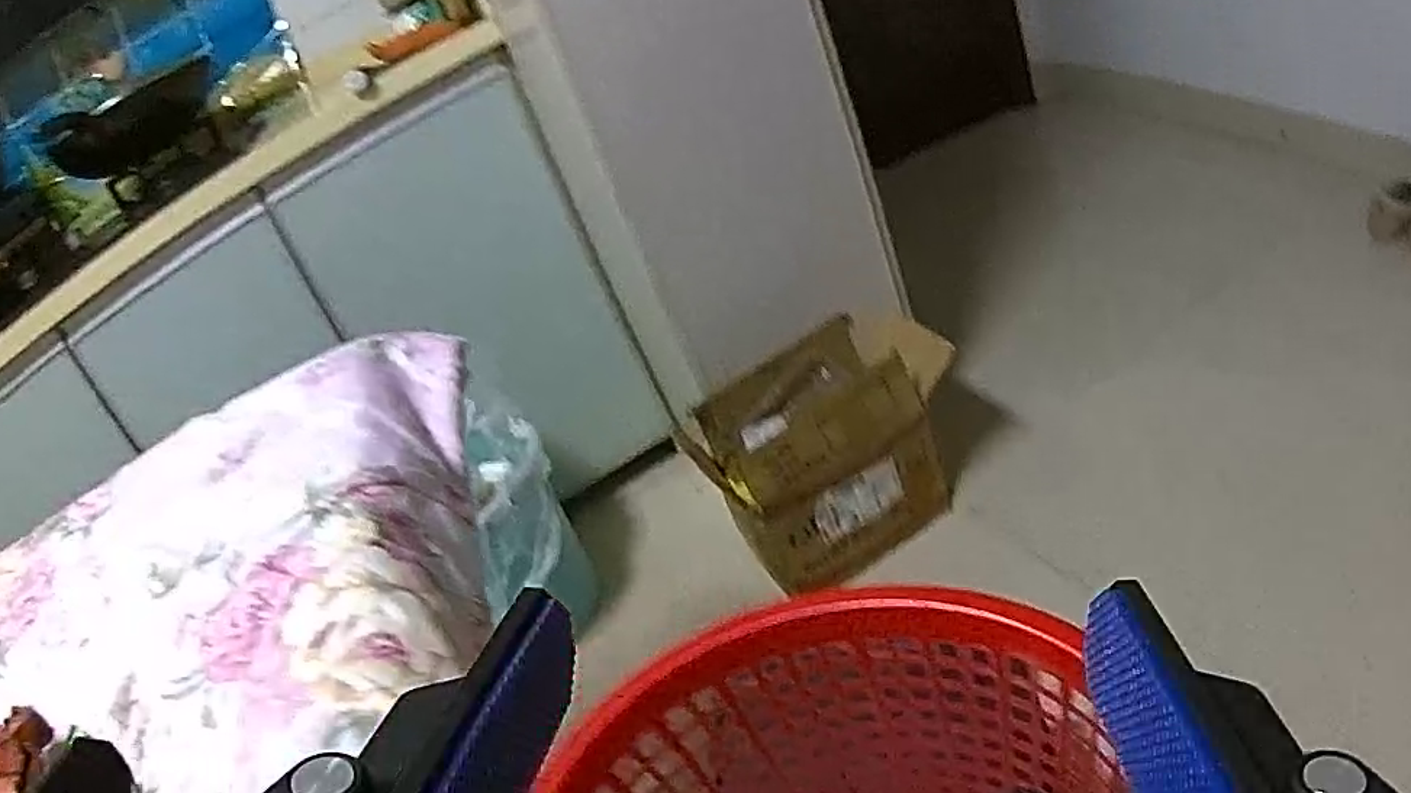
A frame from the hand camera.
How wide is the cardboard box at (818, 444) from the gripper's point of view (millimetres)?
The cardboard box at (818, 444): about 310 mm.

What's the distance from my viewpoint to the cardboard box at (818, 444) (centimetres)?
Its depth is about 107.2 cm.

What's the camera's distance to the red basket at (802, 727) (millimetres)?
Maybe 297 mm.

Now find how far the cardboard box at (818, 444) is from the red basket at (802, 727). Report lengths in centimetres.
Roughly 77.7 cm in a straight line.

